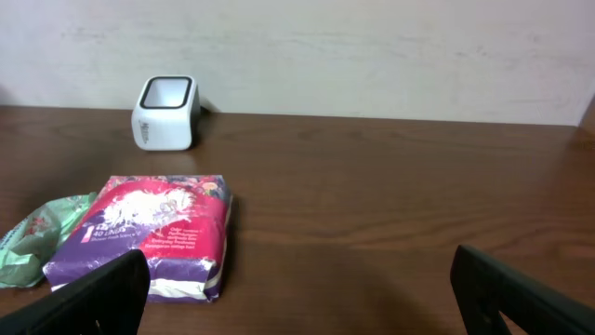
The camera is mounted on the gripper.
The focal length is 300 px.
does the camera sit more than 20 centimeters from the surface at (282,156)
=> Yes
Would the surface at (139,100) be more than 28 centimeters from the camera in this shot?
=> Yes
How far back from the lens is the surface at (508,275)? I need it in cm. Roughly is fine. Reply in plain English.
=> Approximately 7 centimeters.
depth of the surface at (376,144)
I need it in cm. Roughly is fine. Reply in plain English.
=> About 51 centimeters.
